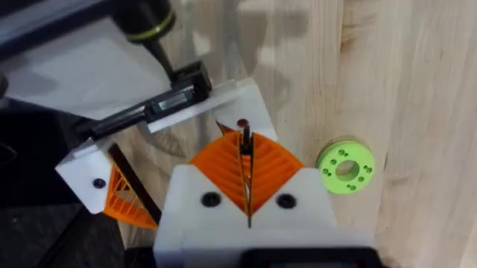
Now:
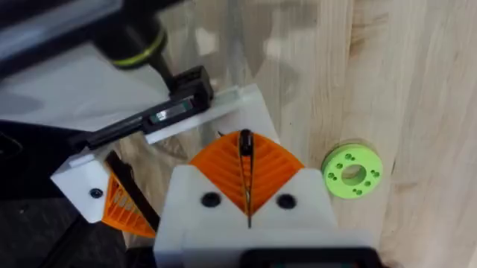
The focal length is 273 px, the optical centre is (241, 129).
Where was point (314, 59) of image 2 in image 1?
[307, 58]
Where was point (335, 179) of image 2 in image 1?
[330, 174]
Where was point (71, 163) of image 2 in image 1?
[74, 154]
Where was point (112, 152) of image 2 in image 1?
[115, 144]
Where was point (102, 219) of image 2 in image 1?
[104, 210]
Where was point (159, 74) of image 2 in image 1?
[160, 64]
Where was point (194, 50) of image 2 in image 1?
[192, 50]
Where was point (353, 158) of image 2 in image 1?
[346, 154]
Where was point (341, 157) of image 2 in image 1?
[335, 153]
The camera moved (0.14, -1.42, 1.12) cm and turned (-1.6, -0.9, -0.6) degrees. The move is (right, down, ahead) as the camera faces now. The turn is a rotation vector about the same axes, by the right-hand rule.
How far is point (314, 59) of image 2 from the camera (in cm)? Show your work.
In image 1: (307, 58)
Lens distortion: small
With the camera's turn undone = (307, 58) rotated by (1.6, 0.9, 0.6) degrees = (313, 50)
Disparity in y = 50 - 59 = -9 px, too small to triangulate
Depth ≈ 36.2 cm
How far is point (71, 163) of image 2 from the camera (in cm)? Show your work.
In image 1: (74, 154)
Lens distortion: small
With the camera's turn undone = (74, 154) rotated by (1.6, 0.9, 0.6) degrees = (80, 144)
Disparity in y = 144 - 163 = -19 px
Pixels from centre = 144 - 129 = 15 px
Depth = (focal length × move down - pixels from centre × move ahead) / disparity = (273 × (-1.42) - 15 × 1.12) / (-19) = (-387.66 - 16.8) / (-19) = -404.46 / (-19) = 21.3 cm
